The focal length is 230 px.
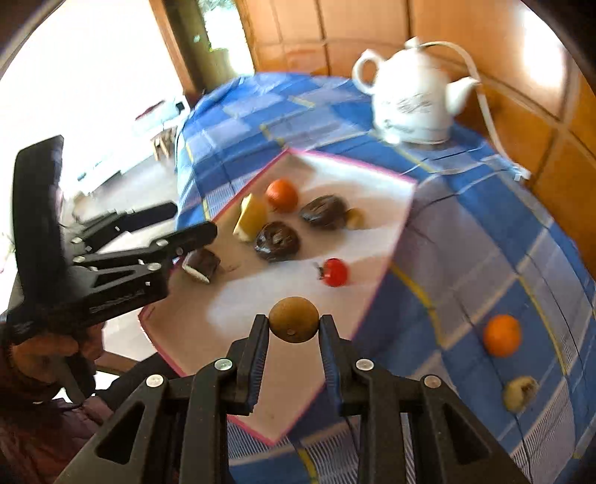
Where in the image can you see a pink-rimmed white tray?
(361, 282)

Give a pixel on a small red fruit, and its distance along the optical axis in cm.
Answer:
[335,273], 19.5 cm

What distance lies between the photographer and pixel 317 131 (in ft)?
1.257

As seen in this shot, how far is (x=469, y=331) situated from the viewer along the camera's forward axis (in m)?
0.165

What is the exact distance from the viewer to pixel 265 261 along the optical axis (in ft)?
0.790

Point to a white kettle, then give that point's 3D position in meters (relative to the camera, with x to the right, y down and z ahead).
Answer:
(414, 101), at (0.185, -0.243, 0.251)

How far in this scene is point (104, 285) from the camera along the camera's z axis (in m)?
0.086

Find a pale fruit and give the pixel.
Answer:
[520,393]

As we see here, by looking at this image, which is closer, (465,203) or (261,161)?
(465,203)

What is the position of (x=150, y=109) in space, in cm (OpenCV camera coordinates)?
(-141.1, -148.4, 156.7)

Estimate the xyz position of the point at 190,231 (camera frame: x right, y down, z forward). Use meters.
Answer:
(-0.071, -0.020, 0.147)

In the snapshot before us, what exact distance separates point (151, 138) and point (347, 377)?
7.587ft

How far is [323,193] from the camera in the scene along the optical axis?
282 mm

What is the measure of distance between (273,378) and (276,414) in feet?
0.106

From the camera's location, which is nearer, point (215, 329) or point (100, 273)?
point (100, 273)

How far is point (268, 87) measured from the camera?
64.3 centimetres

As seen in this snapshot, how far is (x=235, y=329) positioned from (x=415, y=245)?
0.644ft

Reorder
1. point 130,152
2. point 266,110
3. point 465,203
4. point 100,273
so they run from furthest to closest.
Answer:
point 130,152, point 266,110, point 465,203, point 100,273

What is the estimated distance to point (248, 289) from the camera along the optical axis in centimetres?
22.6

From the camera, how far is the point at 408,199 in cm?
22.4

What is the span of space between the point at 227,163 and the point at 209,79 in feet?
13.756

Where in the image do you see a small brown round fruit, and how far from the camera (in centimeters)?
[294,319], 11.4 centimeters
